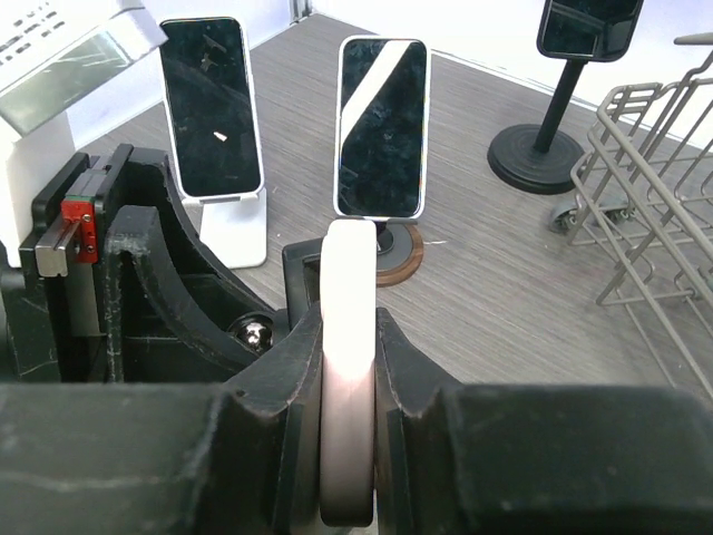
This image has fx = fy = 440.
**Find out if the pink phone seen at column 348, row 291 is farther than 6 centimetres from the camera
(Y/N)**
Y

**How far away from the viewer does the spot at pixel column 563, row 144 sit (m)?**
0.508 metres

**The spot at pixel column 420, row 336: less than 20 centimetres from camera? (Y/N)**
N

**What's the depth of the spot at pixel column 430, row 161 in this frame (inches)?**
20.3 inches

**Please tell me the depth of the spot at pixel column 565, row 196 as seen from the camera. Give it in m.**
0.481 metres

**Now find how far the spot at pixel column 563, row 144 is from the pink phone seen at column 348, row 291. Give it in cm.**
49.7 centimetres

